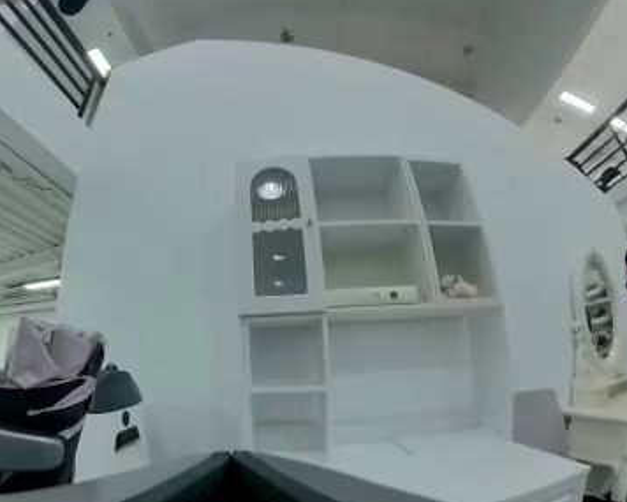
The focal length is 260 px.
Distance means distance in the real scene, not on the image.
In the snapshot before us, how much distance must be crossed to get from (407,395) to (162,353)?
1.121 m

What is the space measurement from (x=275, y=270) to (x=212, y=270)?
405 millimetres

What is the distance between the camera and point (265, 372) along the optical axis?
0.935 m

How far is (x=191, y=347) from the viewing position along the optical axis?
103.8cm

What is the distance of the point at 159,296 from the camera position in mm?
1146

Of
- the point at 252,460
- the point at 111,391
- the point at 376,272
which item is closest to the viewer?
the point at 252,460

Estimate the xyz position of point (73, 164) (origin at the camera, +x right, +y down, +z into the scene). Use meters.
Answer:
(-1.712, -0.795, 1.525)

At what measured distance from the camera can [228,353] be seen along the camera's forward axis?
1040 mm

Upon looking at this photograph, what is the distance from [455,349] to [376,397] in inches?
16.70

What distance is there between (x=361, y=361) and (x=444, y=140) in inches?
51.36

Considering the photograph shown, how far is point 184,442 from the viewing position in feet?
2.811

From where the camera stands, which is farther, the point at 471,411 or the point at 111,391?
the point at 471,411

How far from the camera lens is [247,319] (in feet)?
2.925

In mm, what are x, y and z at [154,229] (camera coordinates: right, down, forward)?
(-854, -157, 1317)

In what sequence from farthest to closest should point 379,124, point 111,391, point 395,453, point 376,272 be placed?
point 379,124 → point 376,272 → point 395,453 → point 111,391

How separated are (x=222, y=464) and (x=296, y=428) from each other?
0.922 meters

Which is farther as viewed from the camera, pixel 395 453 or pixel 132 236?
pixel 132 236

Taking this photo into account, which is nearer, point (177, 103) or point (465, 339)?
point (465, 339)

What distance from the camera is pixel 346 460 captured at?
731 millimetres

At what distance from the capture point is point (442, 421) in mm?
1004

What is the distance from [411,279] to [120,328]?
1.371 m

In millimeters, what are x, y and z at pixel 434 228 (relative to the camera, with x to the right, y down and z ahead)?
(486, -104, 1124)

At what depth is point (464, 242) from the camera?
1207 millimetres
